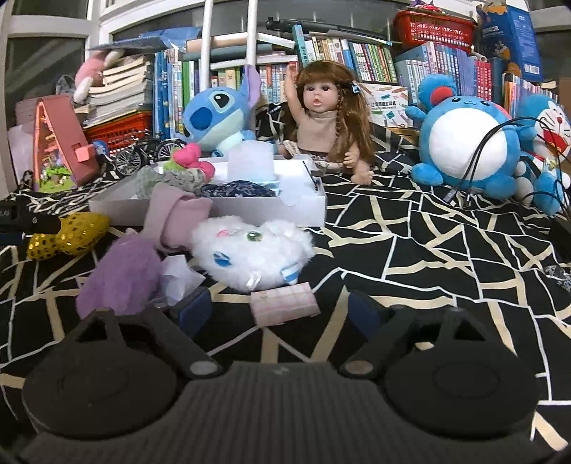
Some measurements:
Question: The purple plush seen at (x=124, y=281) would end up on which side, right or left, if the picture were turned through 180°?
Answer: right

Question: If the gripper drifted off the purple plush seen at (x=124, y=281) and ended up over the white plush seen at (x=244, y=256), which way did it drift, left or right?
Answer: right

